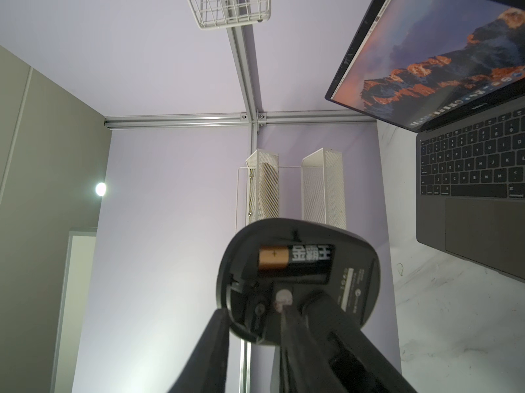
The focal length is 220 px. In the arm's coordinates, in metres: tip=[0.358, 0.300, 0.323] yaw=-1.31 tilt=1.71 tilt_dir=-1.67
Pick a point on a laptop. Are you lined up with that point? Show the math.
Laptop: pixel (459, 70)
Where the gripper would land if it went straight down: (254, 317)
Gap right in the image ≈ 0.230 m
Gap up in the image ≈ -0.172 m, ignoring height (the point only appears above the landing spot because of the viewpoint)
Image right, in the arm's axes = (cos(yaw), sin(yaw)) = (cos(-1.31), sin(-1.31)) = (0.258, -0.966)
Image up, in the arm's axes = (-sin(yaw), cos(yaw)) = (0.966, 0.258)
Move = gap right * image right + gap up * image up = 0.230 * (0.258, -0.966) + (-0.172) * (0.966, 0.258) = (-0.107, -0.267) m
Target = tip + move = (0.358, 0.300) + (-0.107, -0.267) = (0.251, 0.033) m
Distance to move = sqrt((-0.107)^2 + (-0.267)^2) = 0.288 m
Lined up (within 0.02 m)? 0.288 >= 0.02, so no
